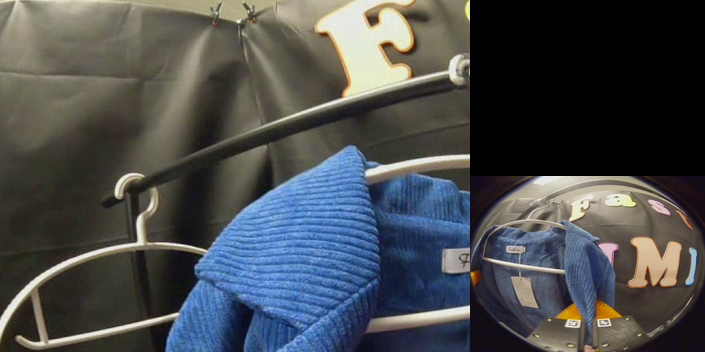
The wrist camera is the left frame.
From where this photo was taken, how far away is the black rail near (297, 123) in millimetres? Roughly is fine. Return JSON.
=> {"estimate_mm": 263}
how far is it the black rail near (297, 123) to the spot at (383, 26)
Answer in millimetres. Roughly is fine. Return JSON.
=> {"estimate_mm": 592}
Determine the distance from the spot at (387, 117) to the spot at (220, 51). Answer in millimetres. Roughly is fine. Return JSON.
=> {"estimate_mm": 547}
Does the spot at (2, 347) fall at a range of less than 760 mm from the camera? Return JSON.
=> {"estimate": true}
